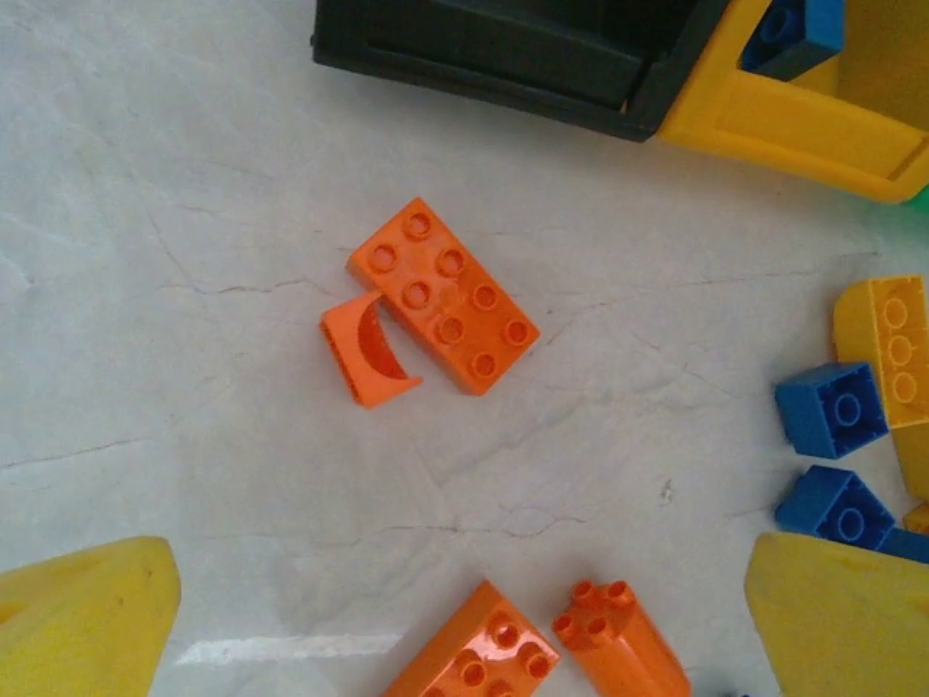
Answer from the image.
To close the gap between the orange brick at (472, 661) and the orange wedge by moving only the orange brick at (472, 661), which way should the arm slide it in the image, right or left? right
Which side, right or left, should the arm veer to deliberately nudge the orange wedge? right
